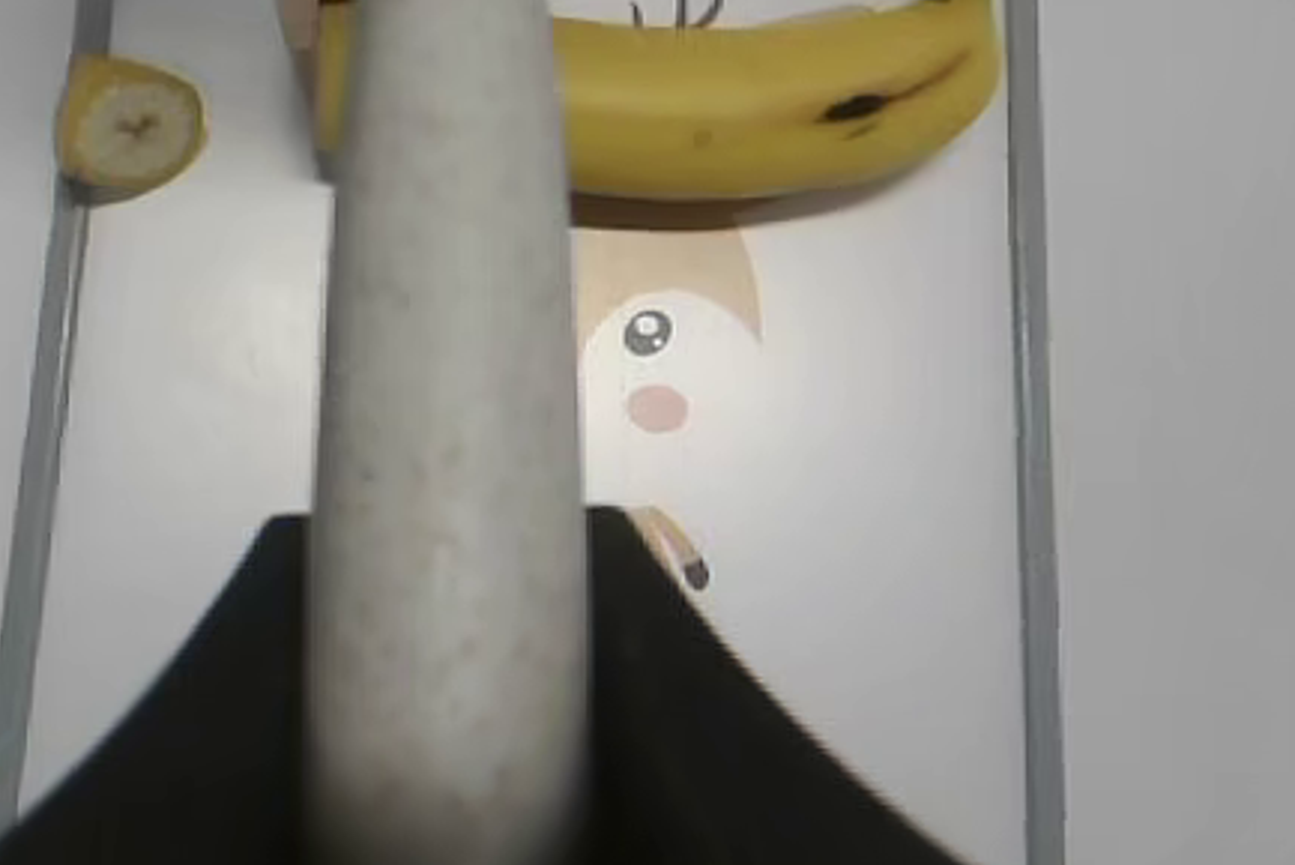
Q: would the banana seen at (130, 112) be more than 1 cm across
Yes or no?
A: Yes.
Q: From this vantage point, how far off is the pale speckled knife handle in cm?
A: 8.8
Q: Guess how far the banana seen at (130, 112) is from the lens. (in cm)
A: 31.0
